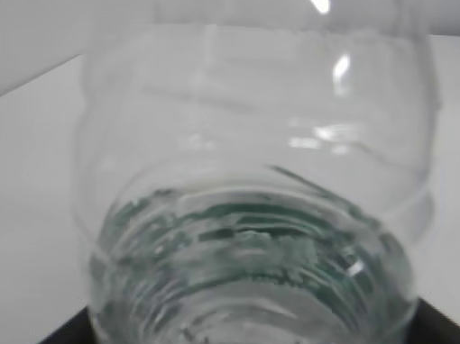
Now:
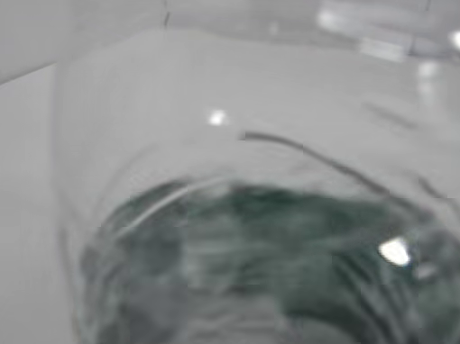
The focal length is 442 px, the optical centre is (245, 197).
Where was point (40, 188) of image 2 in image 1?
[53, 194]
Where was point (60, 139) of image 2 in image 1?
[66, 145]
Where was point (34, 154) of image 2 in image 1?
[43, 162]
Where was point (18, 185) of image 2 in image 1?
[32, 192]
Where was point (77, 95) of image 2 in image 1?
[76, 100]
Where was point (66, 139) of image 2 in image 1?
[71, 144]
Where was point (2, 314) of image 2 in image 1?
[33, 311]
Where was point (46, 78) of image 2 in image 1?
[45, 86]
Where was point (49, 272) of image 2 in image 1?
[70, 271]
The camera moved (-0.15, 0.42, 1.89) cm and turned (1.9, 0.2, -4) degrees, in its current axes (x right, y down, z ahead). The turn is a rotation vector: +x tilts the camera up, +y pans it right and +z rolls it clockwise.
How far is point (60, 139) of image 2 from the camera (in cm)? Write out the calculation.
Same point in image 1: (66, 145)
Lens distortion: small
Corrected for the turn = (66, 145) rotated by (-1.9, -0.2, 4) degrees = (68, 147)
Parallax in x = 68 - 60 = 8 px, too small to triangulate
Depth by eye ~ 32.7 cm
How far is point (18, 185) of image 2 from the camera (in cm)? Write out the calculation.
Same point in image 1: (32, 192)
Lens distortion: small
Corrected for the turn = (32, 192) rotated by (-1.9, -0.2, 4) degrees = (31, 192)
Parallax in x = 31 - 18 = 13 px
Pixels from centre = 31 - 245 = -214 px
Depth = (focal length * move right - pixels from centre * move ahead) / parallax = (442 * (-0.15) - (-214) * 1.89) / 13 = (-66.3 - (-404.46)) / 13 = 338.16 / 13 = 26.0 cm
